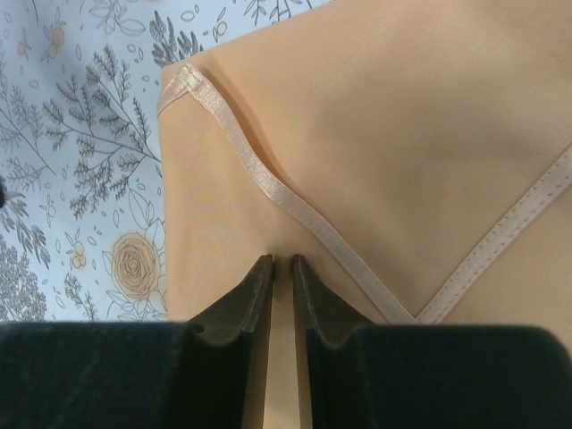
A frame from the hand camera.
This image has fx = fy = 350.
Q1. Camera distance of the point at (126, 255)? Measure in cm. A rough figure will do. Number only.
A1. 21

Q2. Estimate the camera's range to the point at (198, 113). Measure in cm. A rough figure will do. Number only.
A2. 16

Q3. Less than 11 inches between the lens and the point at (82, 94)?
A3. yes

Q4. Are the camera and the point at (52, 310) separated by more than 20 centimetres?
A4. yes

